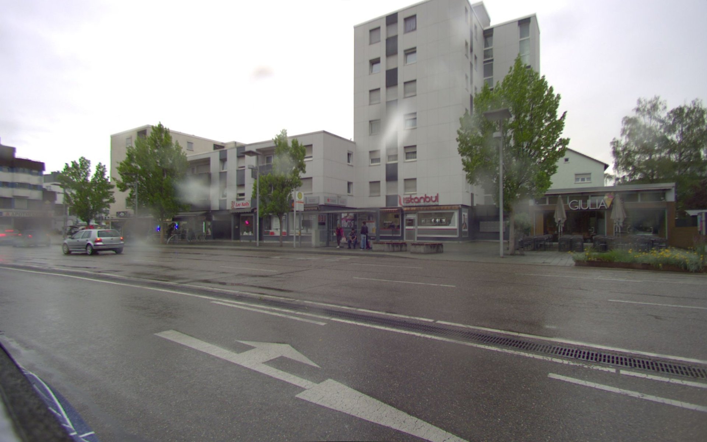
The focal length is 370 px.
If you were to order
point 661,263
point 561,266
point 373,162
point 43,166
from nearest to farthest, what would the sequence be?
point 661,263 → point 561,266 → point 373,162 → point 43,166

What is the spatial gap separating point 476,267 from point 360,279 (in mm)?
4717

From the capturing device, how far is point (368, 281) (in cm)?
992

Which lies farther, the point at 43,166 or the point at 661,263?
the point at 43,166

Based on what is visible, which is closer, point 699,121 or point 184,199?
point 184,199

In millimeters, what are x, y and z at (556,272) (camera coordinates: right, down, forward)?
(6134, 1509, 10792)

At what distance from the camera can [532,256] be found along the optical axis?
1704 cm

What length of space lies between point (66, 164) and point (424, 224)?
1587 inches

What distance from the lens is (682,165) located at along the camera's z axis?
53.6m

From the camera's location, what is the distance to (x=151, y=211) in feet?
108

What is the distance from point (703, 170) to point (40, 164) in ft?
389

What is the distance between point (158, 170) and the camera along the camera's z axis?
3303cm

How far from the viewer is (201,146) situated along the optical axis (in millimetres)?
55203

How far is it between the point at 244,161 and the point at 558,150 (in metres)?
27.6

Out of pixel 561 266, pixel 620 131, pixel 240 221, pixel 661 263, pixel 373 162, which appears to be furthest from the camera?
pixel 620 131

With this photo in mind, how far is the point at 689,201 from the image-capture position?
159 feet

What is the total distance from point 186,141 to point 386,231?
35736 millimetres

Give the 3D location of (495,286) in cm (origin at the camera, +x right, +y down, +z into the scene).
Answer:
(345, 152, 856)

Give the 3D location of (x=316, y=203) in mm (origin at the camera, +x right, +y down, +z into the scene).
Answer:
(-2574, -1337, 30492)

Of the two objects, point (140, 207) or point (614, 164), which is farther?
point (614, 164)

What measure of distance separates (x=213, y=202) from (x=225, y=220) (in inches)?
101

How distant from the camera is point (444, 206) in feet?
97.3

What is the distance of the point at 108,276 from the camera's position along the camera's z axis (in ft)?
37.6
